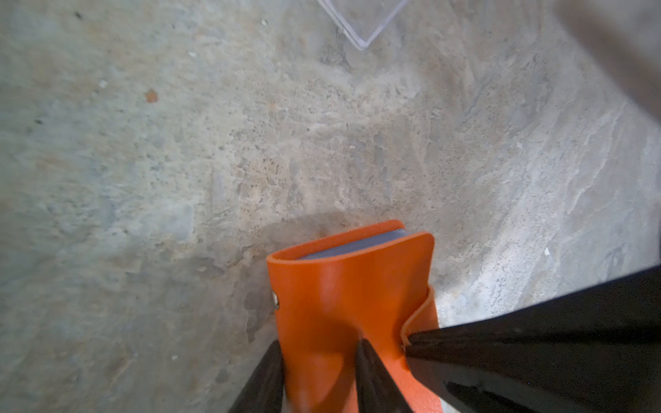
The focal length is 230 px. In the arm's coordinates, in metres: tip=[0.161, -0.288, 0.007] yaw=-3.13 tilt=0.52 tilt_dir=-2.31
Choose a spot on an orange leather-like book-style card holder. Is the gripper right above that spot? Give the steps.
Orange leather-like book-style card holder: at (359, 294)
Going straight down, the gripper lands at: (317, 354)
Error right in the image: about 0.013 m
Error up in the image: about 0.025 m
Image right, in the arm's axes = (cos(yaw), sin(yaw)) = (cos(-3.13), sin(-3.13)) = (-1.000, -0.012)
Image up, in the arm's axes = (-sin(yaw), cos(yaw)) = (0.012, -1.000)
Move = error right * image right + error up * image up = 0.013 * (-1.000, -0.012) + 0.025 * (0.012, -1.000) = (-0.013, -0.025) m
New position = tip + move = (0.161, -0.288) + (-0.013, -0.025) = (0.148, -0.313) m
Length of the move = sqrt((-0.013)^2 + (-0.025)^2) = 0.028 m
Lined up (within 0.02 m)? 0.028 >= 0.02, so no
